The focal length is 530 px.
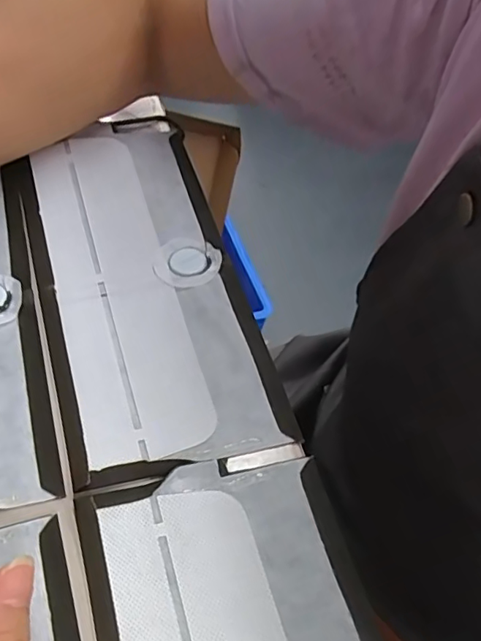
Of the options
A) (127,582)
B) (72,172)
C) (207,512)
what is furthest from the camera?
(72,172)

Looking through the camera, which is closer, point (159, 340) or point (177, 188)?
point (159, 340)

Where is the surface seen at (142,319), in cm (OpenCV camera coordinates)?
(-5.4, 0.2, 27.9)

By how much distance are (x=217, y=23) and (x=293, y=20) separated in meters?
0.044

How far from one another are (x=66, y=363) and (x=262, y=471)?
0.110 metres

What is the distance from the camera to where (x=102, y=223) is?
0.316m

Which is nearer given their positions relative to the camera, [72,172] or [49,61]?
[49,61]

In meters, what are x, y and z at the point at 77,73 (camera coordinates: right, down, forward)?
(-0.094, -0.131, 0.309)

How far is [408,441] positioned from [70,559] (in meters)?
0.186

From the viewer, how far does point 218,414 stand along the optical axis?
0.823 feet

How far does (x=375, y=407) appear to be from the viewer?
0.327m

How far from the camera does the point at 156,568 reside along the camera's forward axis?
0.203 meters

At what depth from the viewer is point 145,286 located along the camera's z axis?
29.2 centimetres

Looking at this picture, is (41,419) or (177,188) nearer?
(41,419)

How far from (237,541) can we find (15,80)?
9.97 inches

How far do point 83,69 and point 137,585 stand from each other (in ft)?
0.891

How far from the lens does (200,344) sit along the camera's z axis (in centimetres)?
27.5

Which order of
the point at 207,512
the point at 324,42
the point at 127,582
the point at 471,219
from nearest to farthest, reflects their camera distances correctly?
the point at 127,582
the point at 207,512
the point at 471,219
the point at 324,42

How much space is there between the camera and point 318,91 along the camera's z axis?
321mm

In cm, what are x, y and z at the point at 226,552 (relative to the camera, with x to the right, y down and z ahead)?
(-0.7, 10.0, 21.2)

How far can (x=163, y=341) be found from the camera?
273 mm

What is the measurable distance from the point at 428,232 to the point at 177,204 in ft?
0.458

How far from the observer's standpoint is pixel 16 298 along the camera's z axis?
27.2 cm
